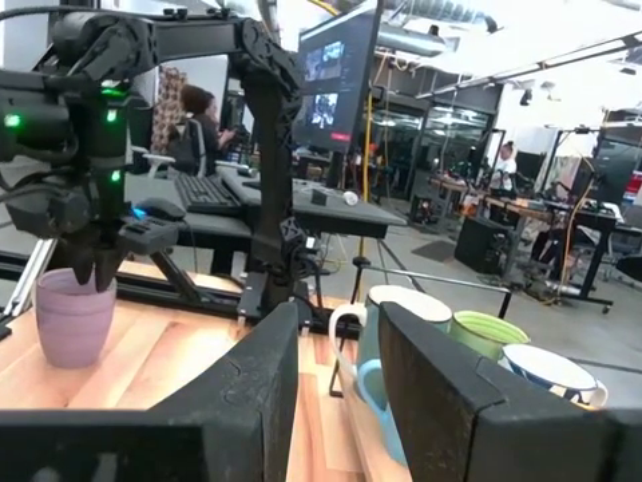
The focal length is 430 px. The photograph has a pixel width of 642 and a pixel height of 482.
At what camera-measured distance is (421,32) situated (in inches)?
211.82

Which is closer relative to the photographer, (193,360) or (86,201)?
(86,201)

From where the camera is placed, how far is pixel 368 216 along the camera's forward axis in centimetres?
116.0

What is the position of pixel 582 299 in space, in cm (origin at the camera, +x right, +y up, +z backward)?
(235.1, -52.5, -397.6)

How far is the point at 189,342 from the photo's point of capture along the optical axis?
24.20 inches

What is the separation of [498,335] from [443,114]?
18.762 feet

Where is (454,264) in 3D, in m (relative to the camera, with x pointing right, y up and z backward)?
(1.377, -0.244, -4.563)

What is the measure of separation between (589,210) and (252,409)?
175.08 inches

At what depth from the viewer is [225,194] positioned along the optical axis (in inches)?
48.33

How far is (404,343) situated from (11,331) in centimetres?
61.8

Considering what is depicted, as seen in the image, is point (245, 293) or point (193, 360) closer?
point (193, 360)

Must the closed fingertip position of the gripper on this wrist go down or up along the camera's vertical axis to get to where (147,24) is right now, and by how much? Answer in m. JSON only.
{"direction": "up", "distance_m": 0.223}

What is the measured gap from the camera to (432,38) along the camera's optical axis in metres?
5.319

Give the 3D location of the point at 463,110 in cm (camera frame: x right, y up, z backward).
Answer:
(183.6, 168.9, -568.1)

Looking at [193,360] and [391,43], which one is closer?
[193,360]

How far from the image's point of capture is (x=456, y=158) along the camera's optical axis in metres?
5.769

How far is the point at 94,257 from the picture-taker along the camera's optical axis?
468mm

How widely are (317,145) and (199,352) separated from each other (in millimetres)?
780

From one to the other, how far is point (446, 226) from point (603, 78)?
7.900 feet

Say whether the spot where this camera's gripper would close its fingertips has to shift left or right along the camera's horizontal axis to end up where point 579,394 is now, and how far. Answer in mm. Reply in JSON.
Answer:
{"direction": "right", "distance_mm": 224}

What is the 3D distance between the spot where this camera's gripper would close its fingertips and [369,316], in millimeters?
384

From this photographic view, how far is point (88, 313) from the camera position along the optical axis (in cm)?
48.5

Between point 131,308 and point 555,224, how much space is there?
4.064 m

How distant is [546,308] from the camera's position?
381.1 centimetres

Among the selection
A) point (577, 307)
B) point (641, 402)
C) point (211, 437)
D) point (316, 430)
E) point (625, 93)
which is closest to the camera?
point (211, 437)

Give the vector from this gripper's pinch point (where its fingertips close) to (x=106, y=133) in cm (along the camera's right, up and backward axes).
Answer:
(-21.1, 12.2, -29.4)

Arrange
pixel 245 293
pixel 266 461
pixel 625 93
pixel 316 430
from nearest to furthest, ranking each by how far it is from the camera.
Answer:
1. pixel 266 461
2. pixel 316 430
3. pixel 245 293
4. pixel 625 93
